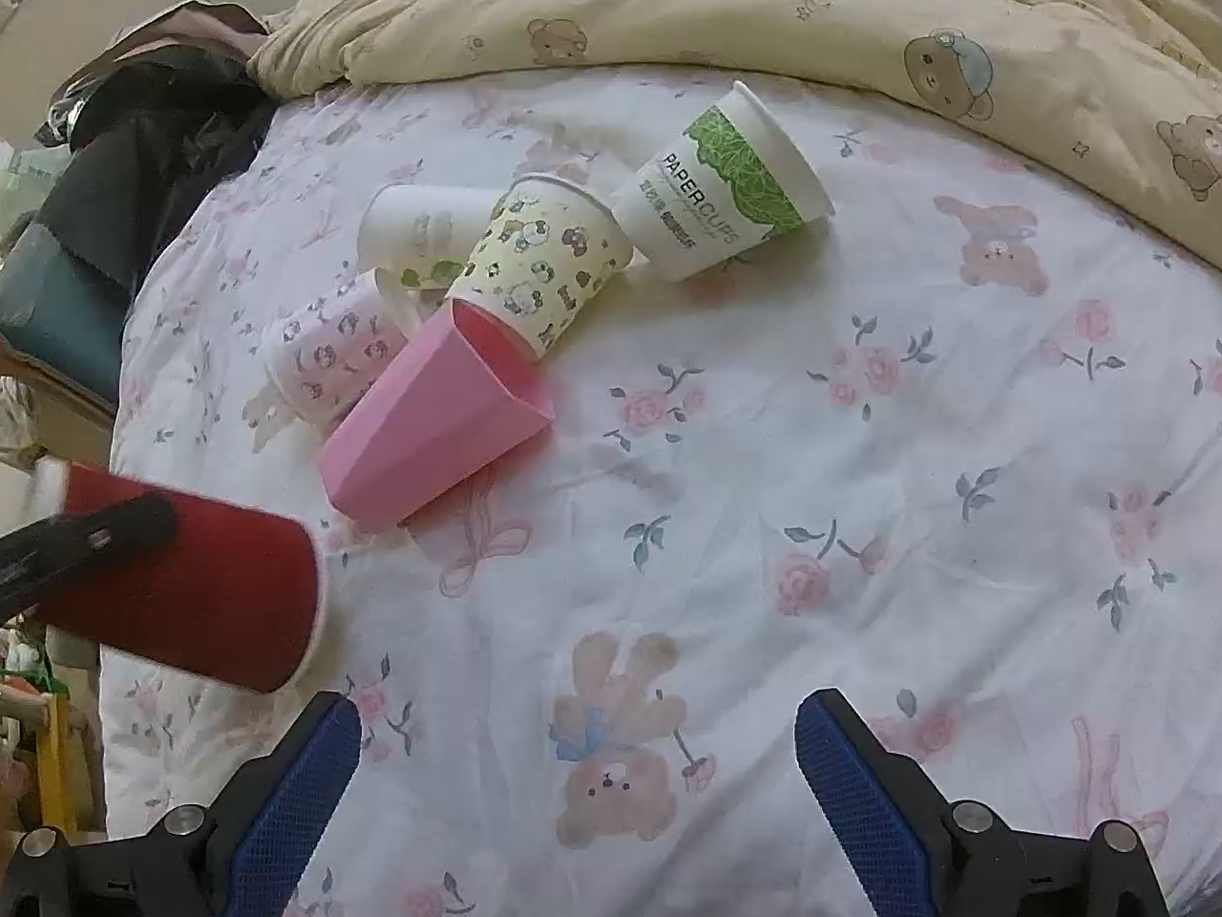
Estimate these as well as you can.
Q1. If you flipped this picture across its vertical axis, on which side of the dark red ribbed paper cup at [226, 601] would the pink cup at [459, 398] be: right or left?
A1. Left.

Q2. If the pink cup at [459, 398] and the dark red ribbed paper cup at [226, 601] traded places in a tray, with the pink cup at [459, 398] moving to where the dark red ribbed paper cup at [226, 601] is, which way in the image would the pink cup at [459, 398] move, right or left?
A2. Left.

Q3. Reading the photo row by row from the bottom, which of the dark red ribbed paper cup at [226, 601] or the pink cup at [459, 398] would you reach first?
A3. The dark red ribbed paper cup.

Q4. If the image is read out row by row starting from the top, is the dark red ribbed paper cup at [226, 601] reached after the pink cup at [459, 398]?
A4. Yes.

